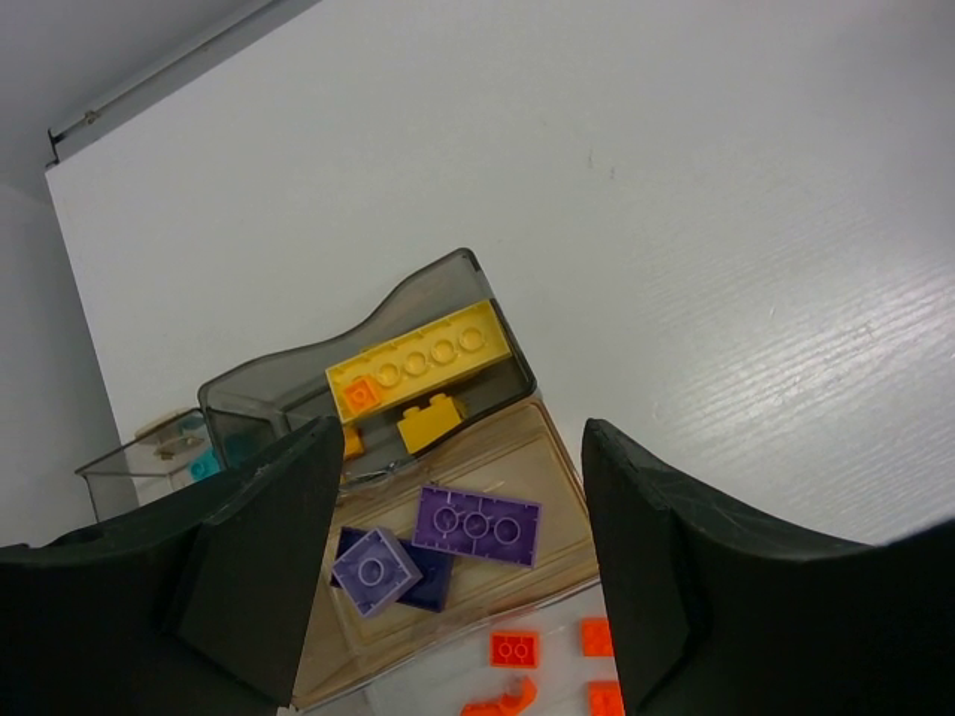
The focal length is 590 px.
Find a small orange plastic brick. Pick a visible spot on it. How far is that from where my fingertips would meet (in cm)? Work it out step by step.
Where the fingertips would meet: pixel (458, 430), depth ≈ 14.9 cm
Small orange plastic brick: pixel (594, 630), depth ≈ 29.0 cm
Ahead = object depth - fingertip depth = 29.0 - 14.9 = 14.1 cm
Right of the fingertips ≈ 6.2 cm
Down from the fingertips ≈ 11.6 cm
Straight-line distance = √(ahead² + right² + down²) = √(14.1² + 6.2² + 11.6²) = 19.3 cm
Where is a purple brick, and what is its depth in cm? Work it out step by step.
Position in the image: (458, 522)
Edge pixels: (418, 515), (535, 535)
Span in pixels = √((535 - 418)² + (535 - 515)²) = 119 px
True span ≈ 6.1 cm
Distance from the camera = focal length × true span / span in pixels = 590 × 6.1 / 119 = 30.2 cm
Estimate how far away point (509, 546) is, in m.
0.288
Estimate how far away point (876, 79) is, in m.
0.317
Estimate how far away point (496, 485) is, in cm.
32.0
